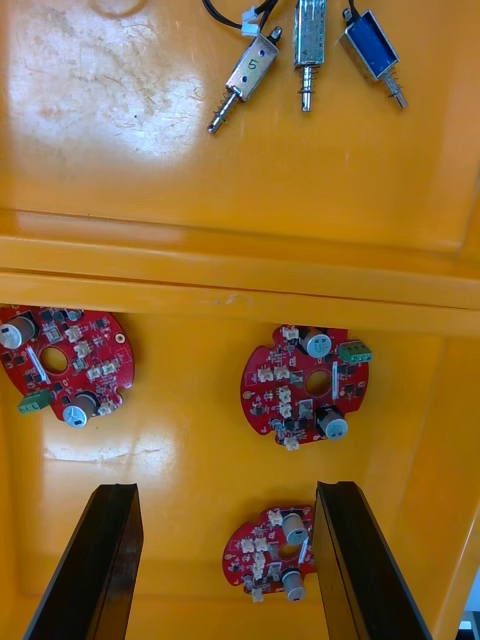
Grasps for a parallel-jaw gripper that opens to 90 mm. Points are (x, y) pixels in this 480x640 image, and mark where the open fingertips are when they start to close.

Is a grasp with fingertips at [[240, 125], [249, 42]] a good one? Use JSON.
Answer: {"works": false, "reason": "finger_hits_object"}

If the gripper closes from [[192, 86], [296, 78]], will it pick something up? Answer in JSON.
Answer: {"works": false, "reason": "blocked"}

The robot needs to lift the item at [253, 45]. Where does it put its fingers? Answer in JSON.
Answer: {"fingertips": [[209, 69], [279, 99]]}

